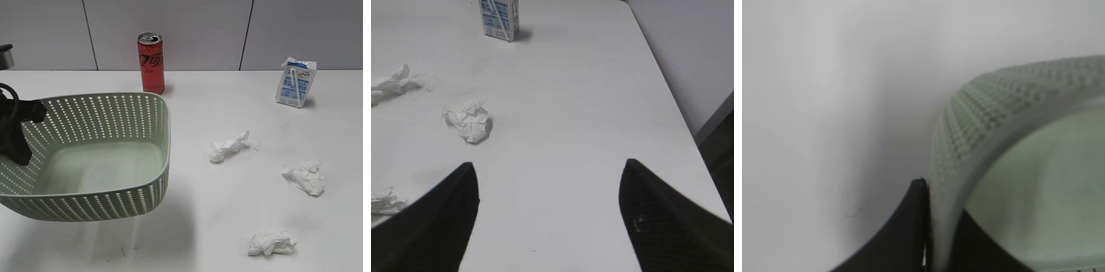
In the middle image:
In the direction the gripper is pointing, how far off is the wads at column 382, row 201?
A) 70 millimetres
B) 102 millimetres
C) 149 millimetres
C)
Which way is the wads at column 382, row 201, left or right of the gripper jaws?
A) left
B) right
A)
